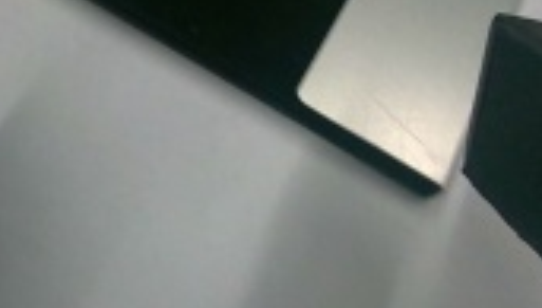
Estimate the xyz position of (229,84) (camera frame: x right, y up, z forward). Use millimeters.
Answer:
(-8, 13, 123)

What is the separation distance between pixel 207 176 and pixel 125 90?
0.02m

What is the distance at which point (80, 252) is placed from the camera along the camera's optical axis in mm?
105

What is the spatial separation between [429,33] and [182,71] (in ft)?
0.17

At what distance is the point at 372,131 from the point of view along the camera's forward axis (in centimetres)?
12.6

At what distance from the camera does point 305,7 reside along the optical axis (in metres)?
0.13

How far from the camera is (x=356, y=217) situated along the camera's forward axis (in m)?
0.12

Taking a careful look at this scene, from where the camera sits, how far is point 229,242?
0.11 metres

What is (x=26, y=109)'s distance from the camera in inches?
4.36

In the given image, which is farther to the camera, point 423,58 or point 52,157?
point 423,58

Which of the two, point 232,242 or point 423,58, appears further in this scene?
point 423,58

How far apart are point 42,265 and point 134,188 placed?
0.02 m

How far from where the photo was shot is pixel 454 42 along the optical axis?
0.14 meters

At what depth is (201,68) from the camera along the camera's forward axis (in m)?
0.12

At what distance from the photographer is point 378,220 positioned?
121 millimetres

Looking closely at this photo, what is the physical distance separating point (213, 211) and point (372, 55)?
0.04 meters

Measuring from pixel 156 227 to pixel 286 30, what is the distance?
44 mm

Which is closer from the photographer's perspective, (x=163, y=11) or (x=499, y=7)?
(x=163, y=11)

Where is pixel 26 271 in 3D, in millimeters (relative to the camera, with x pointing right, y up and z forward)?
(-37, -18, 102)

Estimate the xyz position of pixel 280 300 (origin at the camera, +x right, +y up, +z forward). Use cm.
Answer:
(0.1, -2.2, 11.2)
